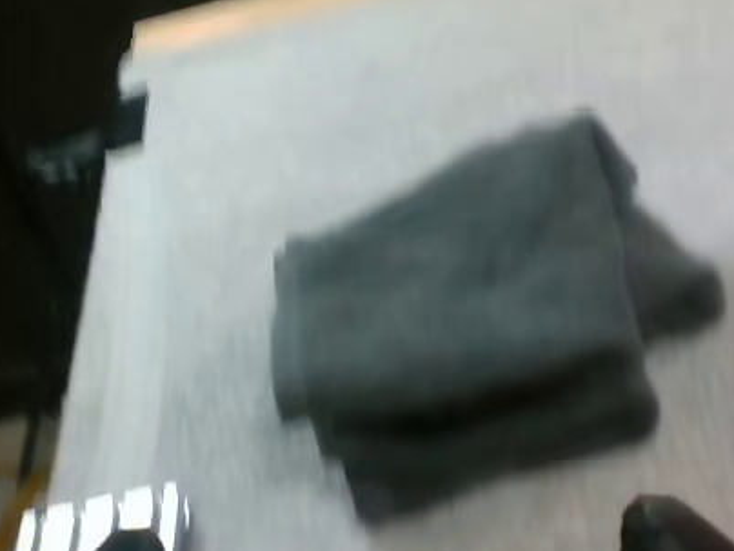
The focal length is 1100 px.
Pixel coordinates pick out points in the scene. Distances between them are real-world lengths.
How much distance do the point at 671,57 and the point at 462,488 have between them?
303mm

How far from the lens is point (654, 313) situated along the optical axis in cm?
48.5

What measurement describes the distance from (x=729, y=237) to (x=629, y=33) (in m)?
0.182

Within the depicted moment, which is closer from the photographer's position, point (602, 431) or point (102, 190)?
point (602, 431)

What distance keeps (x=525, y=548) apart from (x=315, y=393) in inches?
4.06

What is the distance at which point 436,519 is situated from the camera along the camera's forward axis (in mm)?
454

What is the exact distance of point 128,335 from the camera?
0.587m

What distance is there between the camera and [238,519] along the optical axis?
0.480 meters

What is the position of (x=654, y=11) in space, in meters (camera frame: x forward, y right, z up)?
(0.669, 0.169, 0.154)

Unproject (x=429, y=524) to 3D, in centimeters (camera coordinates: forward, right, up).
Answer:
(45.4, 2.6, -10.3)

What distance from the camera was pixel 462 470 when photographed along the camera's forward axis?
1.484ft

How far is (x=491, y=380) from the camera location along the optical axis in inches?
17.06

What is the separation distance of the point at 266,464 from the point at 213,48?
376 mm

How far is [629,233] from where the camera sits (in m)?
0.504

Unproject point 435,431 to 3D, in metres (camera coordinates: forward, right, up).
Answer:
(0.451, 0.028, -0.064)

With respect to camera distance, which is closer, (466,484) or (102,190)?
(466,484)

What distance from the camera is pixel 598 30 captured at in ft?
2.203

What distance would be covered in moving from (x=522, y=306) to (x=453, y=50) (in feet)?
0.954

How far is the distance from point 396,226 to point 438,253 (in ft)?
0.108

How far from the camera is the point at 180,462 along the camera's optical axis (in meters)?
0.513
